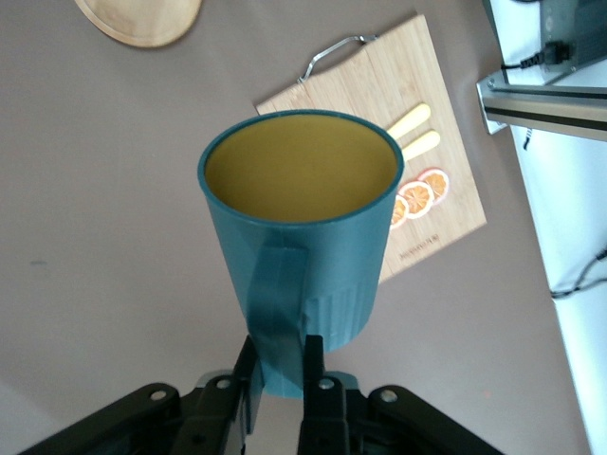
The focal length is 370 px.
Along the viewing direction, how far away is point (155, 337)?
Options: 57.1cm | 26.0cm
57.1cm
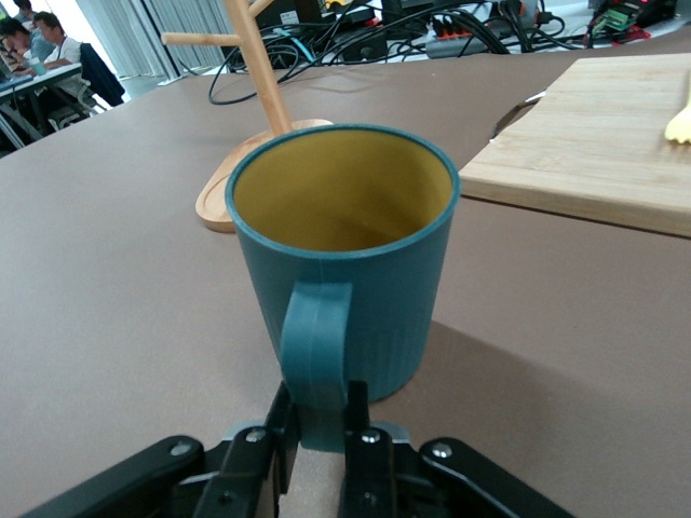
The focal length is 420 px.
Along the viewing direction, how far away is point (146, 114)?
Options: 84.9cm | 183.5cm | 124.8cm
84.9cm
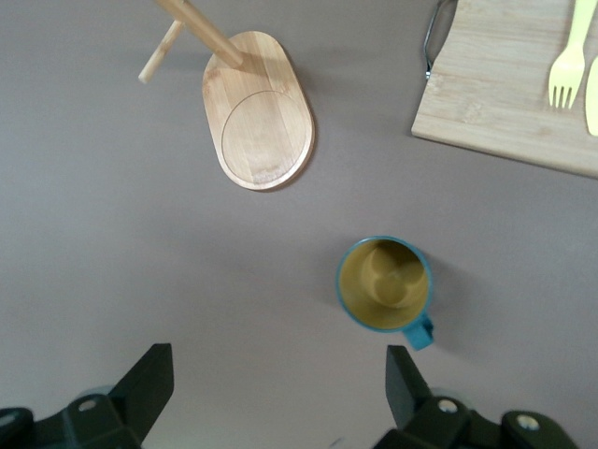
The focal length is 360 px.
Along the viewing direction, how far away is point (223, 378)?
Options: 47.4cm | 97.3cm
47.4cm
